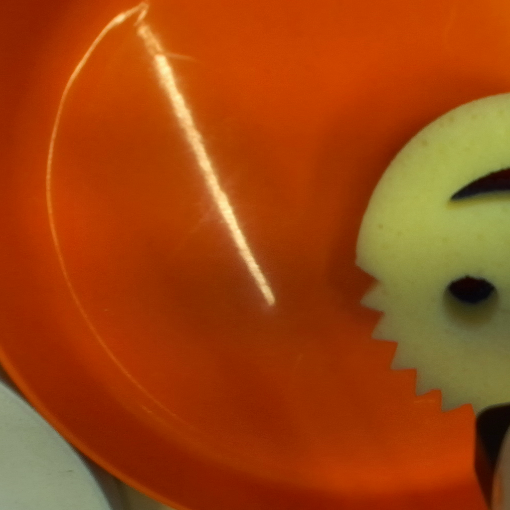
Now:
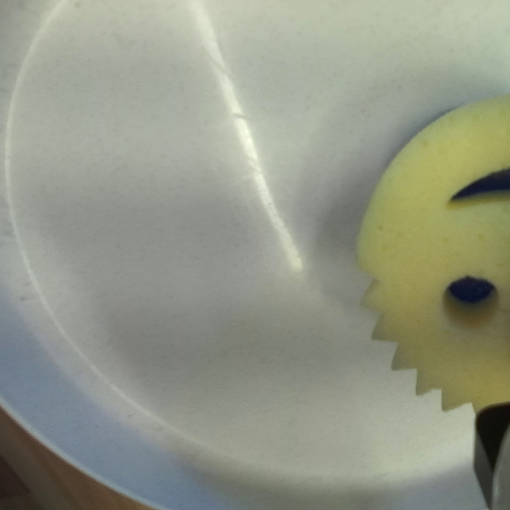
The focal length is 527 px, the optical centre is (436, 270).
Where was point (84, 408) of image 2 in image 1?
out of view
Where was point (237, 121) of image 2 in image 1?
out of view
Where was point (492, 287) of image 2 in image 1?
moved
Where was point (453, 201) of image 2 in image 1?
moved
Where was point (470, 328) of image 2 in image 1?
moved
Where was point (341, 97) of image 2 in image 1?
out of view
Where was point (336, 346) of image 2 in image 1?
out of view
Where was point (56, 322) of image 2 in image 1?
out of view
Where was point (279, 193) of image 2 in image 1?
out of view
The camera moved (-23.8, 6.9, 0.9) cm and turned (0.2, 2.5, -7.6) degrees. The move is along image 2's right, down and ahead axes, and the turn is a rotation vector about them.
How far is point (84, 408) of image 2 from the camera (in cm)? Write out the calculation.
Match in image 1: out of view, so can't triangulate
Depth ~ 19.5 cm
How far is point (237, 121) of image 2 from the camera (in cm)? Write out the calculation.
Match in image 1: out of view, so can't triangulate
Depth ~ 16.7 cm
